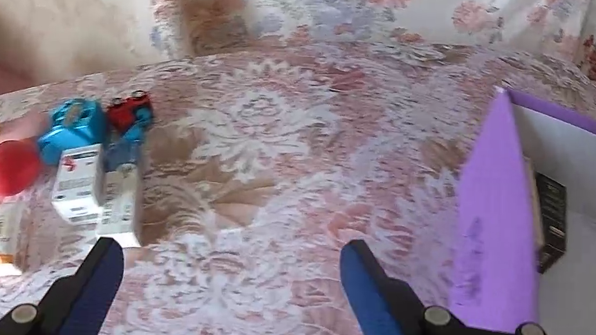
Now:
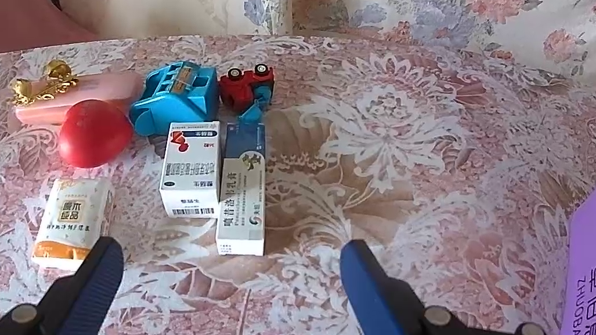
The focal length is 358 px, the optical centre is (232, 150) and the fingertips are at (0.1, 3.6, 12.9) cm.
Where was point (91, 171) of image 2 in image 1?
[14, 197]
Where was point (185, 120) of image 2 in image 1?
[75, 146]
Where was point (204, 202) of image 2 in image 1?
[89, 208]
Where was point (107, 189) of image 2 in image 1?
[22, 209]
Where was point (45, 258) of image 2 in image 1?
out of view
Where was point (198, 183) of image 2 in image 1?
[80, 193]
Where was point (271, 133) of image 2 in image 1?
[152, 147]
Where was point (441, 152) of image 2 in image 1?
[307, 139]
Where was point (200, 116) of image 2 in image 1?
[87, 141]
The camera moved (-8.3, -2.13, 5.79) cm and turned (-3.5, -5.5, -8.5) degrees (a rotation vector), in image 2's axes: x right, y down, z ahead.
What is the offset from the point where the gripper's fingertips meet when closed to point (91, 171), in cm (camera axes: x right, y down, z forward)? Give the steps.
Same point in image 1: (14, 197)
Lens distortion: too large to triangulate
Depth ≈ 30.9 cm
Right of the camera ≈ -12.8 cm
Down from the camera ≈ 1.9 cm
Offset = (right, down, depth) - fingertips = (-12.8, 1.9, 30.9) - (0.1, 3.6, 12.9) = (-12.9, -1.7, 18.0) cm
If I closed now, would that point be between the fingertips? no
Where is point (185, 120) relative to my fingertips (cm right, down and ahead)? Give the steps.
Same point in image 1: (75, 146)
Lens distortion: too large to triangulate
Depth ≈ 30.7 cm
Right of the camera = (x - centre x) · depth / focal length = (185 - 232) · 30.7 / 358 = -4.0 cm
Down from the camera = (y - centre y) · depth / focal length = (120 - 150) · 30.7 / 358 = -2.6 cm
Offset = (right, down, depth) - fingertips = (-4.0, -2.6, 30.7) - (0.1, 3.6, 12.9) = (-4.1, -6.2, 17.8) cm
If I closed now, would that point be between the fingertips? no
